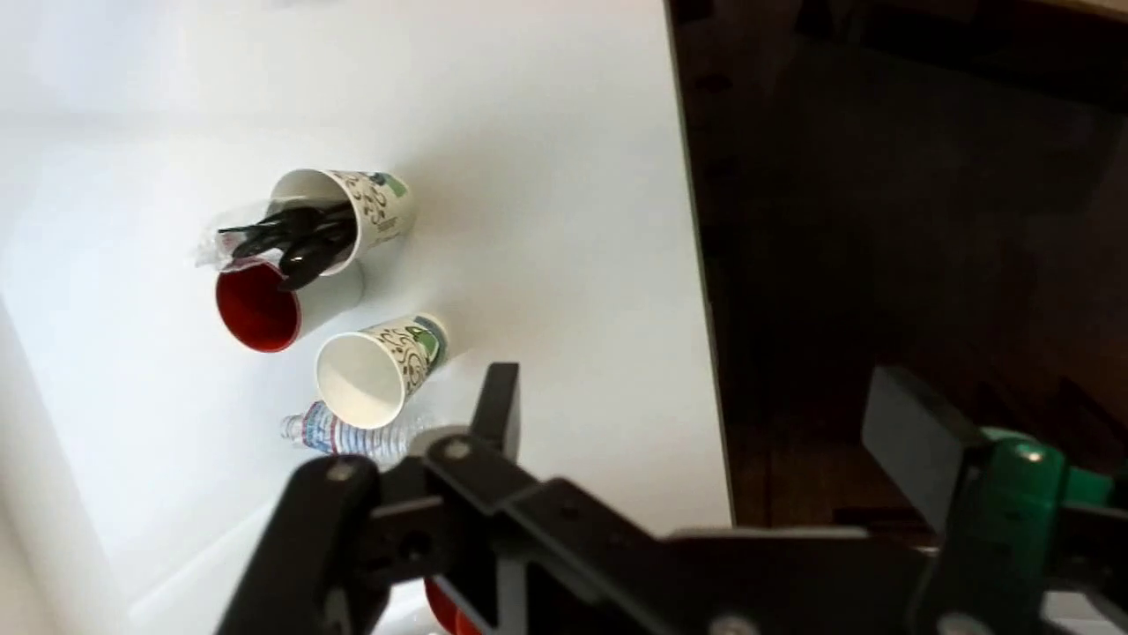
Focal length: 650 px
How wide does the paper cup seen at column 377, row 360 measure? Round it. Best guess: 11 centimeters.
